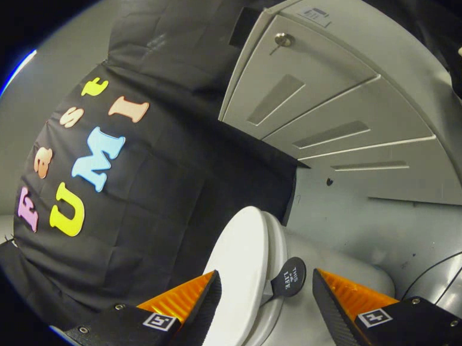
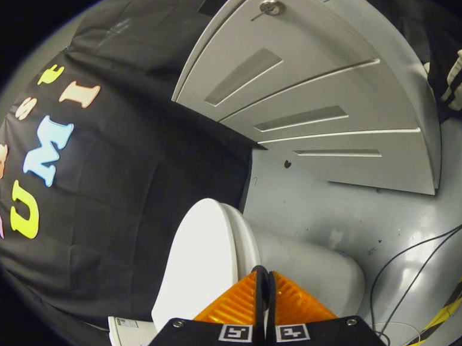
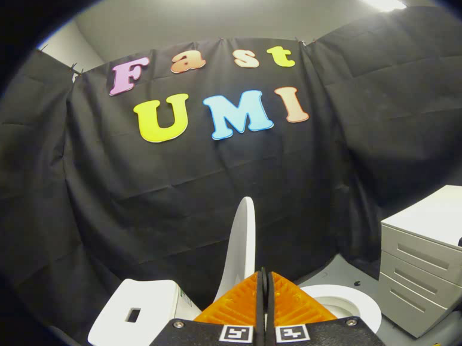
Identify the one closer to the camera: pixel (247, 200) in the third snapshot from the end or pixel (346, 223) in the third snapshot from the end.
Pixel (346, 223) in the third snapshot from the end

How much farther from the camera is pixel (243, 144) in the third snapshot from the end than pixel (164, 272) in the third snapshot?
0.25 m

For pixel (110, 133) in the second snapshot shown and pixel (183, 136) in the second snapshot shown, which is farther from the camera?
Pixel (183, 136) in the second snapshot shown

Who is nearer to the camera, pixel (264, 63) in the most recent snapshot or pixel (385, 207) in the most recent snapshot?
Pixel (385, 207) in the most recent snapshot

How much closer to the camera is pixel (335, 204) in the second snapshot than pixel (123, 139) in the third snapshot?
0.44 m

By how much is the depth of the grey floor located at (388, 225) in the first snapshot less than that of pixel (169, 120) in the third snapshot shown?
0.63 m

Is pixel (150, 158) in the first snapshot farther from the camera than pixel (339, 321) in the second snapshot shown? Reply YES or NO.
YES

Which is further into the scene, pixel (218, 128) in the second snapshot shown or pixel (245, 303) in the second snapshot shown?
Pixel (218, 128) in the second snapshot shown

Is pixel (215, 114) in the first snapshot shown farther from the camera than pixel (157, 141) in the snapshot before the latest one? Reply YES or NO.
YES

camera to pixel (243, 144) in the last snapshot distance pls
1.08 m

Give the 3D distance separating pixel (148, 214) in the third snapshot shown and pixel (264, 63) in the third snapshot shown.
1.33 m

